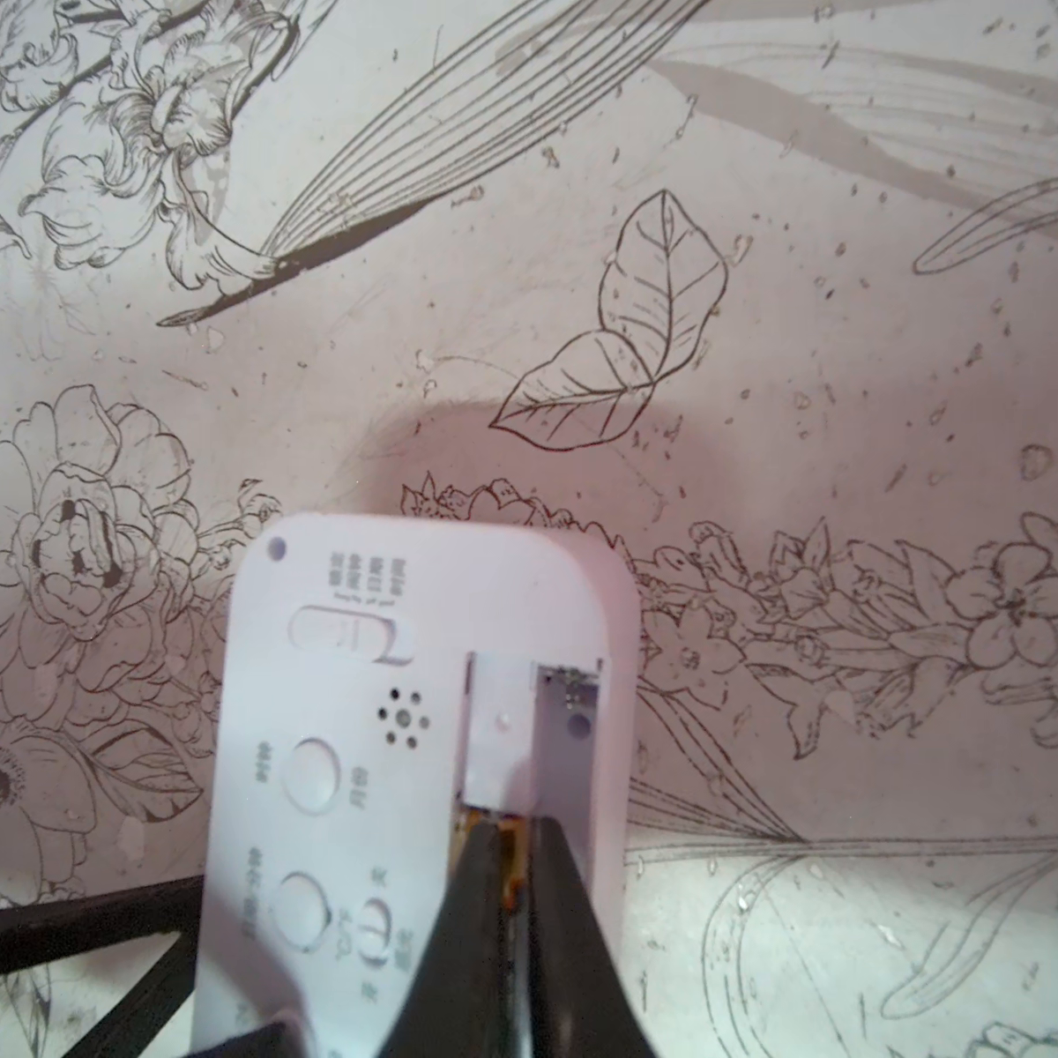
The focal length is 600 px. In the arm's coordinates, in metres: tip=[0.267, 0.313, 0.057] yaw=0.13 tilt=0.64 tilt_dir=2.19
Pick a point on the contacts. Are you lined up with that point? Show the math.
Contacts: at (570, 682)
Where the gripper would land, going straight down: (581, 770)
Gap right in the image ≈ 0.007 m
Gap up in the image ≈ 0.025 m
Image right, in the arm's axes = (cos(yaw), sin(yaw)) = (cos(0.13), sin(0.13)) = (0.992, 0.130)
Image up, in the arm's axes = (-sin(yaw), cos(yaw)) = (-0.130, 0.992)
Move = gap right × image right + gap up × image up = 0.007 × (0.992, 0.130) + 0.025 × (-0.130, 0.992) = (0.004, 0.026) m
Goal = tip + move = (0.267, 0.313) + (0.004, 0.026) = (0.271, 0.339) m
Length of the move = √(0.004² + 0.026²) = 0.026 m
Lined up (within 0.02 m)? 0.026 ≥ 0.02, so no
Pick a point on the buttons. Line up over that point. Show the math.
Buttons: at (315, 773)
Where the gripper would land, going straight down: (581, 770)
Gap right in the image ≈ -0.038 m
Gap up in the image ≈ 0.008 m
Image right, in the arm's axes = (cos(yaw), sin(yaw)) = (cos(0.13), sin(0.13)) = (0.992, 0.130)
Image up, in the arm's axes = (-sin(yaw), cos(yaw)) = (-0.130, 0.992)
Move = gap right × image right + gap up × image up = -0.038 × (0.992, 0.130) + 0.008 × (-0.130, 0.992) = (-0.039, 0.003) m
Goal = tip + move = (0.267, 0.313) + (-0.039, 0.003) = (0.228, 0.316) m
Length of the move = √((-0.039)² + 0.003²) = 0.039 m
Lined up before the move (within 0.02 m)? 0.039 ≥ 0.02, so no
